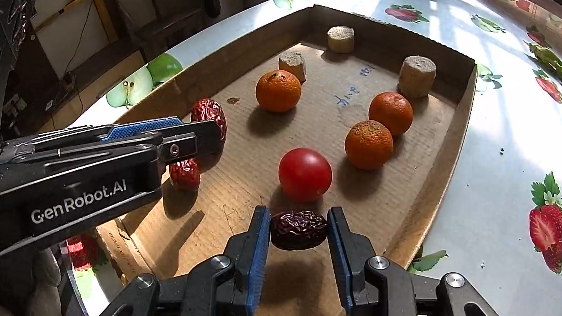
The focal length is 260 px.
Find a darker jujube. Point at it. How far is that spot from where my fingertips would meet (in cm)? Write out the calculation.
Where the fingertips would meet: at (297, 217), depth ≈ 12.9 cm
Darker jujube: at (298, 229), depth ≈ 10.9 cm
Forward = object depth - fingertip depth = 10.9 - 12.9 = -2.0 cm
Right of the fingertips ≈ 0.0 cm
Down from the fingertips ≈ 0.0 cm
Distance = √(forward² + right² + down²) = √((-2.0)² + 0.0² + 0.0²) = 2.0 cm
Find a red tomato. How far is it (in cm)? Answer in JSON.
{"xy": [305, 174], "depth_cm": 13.5}
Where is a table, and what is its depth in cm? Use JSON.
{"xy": [508, 125], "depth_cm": 18.4}
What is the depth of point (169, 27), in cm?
115.9
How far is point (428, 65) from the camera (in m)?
0.192
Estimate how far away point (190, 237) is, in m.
0.140
